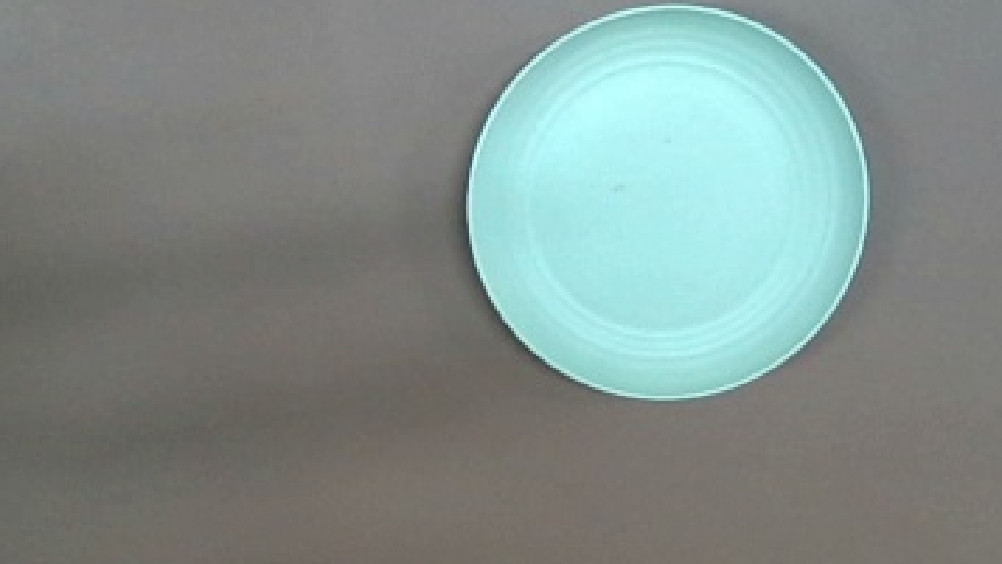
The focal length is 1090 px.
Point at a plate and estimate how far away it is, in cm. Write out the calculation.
Pixel: (666, 206)
Opposite edges: (526, 343), (810, 60)
Size in pixels = √((810 − 526)² + (343 − 60)²) = 401 px
True size ≈ 22.6 cm
Distance from the camera = focal length × true size / size in pixels = 1090 × 22.6 / 401 = 61.4 cm
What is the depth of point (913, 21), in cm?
60.3
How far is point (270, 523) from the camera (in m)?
0.685
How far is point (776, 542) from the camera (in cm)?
67.4
